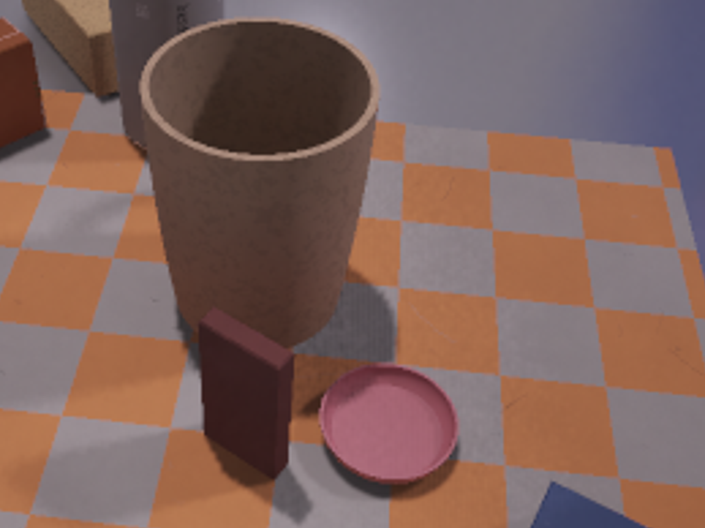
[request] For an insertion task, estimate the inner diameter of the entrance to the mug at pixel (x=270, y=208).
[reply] 8.0 cm
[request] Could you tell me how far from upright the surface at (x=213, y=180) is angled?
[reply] 1 deg
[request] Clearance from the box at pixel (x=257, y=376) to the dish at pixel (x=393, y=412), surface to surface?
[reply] 1.5 cm
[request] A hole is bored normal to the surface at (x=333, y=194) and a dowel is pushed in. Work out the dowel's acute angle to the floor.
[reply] 2 deg
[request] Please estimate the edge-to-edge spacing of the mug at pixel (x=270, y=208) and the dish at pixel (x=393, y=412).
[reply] 2.7 cm
